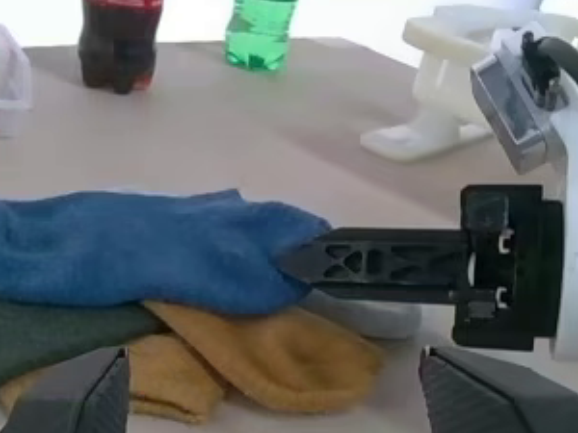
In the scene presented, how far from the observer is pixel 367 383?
11.87 inches

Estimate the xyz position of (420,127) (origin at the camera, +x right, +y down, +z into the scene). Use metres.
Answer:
(0.103, -0.069, 0.634)

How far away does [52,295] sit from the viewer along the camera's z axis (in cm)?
29.3

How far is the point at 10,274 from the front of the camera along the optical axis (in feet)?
0.96

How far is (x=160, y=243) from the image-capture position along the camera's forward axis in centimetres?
33.2

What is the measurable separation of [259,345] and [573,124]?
0.14 m

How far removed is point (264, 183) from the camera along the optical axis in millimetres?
505

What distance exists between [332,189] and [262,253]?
185 mm

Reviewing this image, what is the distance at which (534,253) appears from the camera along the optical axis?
264mm

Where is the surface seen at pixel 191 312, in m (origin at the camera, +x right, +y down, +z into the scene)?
(-0.040, 0.040, 0.310)

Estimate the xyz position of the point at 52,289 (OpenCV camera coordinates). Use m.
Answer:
(-0.093, 0.029, 0.293)

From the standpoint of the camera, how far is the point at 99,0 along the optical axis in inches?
22.53

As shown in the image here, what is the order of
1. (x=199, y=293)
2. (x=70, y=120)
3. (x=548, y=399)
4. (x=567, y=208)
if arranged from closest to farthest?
(x=548, y=399) → (x=567, y=208) → (x=199, y=293) → (x=70, y=120)

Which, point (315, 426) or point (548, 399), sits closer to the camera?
point (548, 399)

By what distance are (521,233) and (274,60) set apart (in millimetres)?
530

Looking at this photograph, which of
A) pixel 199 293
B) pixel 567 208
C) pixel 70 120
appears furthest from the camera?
pixel 70 120

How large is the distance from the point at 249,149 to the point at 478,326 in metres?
0.31

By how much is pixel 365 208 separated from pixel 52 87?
0.27m

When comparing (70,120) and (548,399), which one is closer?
(548,399)

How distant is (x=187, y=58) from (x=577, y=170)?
0.57 meters

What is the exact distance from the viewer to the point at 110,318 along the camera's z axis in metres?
0.30

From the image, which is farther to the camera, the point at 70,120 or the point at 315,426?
the point at 70,120

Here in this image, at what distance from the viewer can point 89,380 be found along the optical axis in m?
0.08
